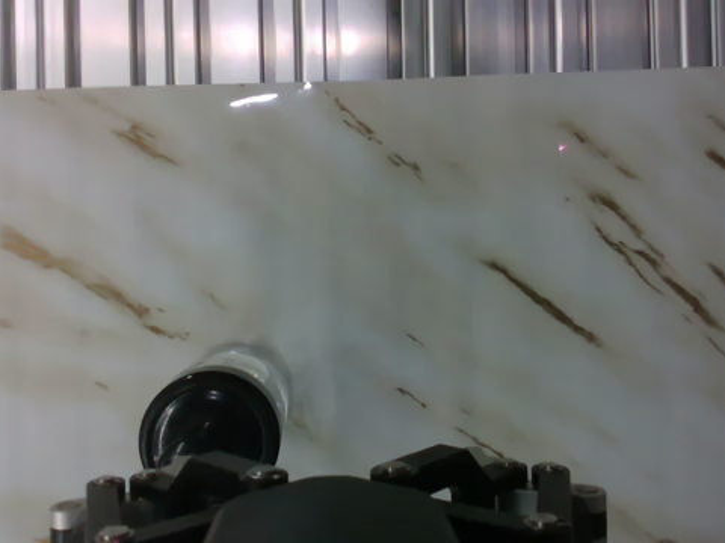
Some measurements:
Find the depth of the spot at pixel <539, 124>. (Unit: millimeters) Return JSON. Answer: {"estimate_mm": 422}
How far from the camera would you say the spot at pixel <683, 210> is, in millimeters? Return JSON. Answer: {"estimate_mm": 428}
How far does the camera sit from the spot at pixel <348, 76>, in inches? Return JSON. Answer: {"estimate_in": 16.5}
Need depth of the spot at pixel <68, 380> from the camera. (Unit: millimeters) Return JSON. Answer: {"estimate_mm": 409}
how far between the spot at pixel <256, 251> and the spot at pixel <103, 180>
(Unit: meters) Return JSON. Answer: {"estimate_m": 0.101}
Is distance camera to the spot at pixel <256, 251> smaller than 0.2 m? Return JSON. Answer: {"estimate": false}
